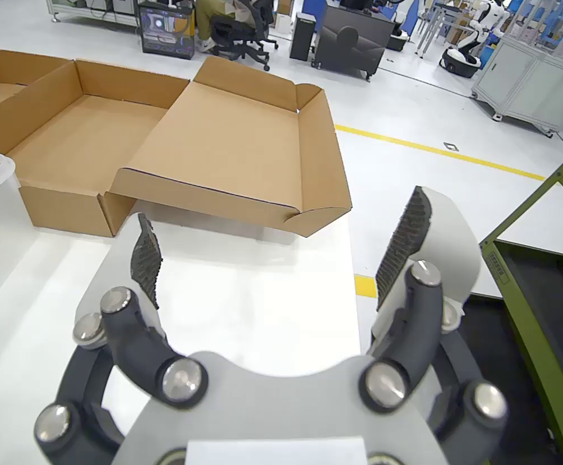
1. depth of the spot at (153, 54)
[a] 3.74 meters
[b] 2.45 meters
b
2. Quick one: depth of the spot at (54, 358)?
[a] 0.85 meters
[b] 0.45 meters
[c] 0.13 meters
[d] 0.24 meters
d
3. Of the spot at (91, 207) and the spot at (68, 44), which has the smaller depth?
[a] the spot at (91, 207)
[b] the spot at (68, 44)
a
4. I want to know how far the spot at (405, 139) is from the camera.
[a] 9.99 meters
[b] 1.05 meters
[c] 4.71 meters
[d] 2.22 meters
d
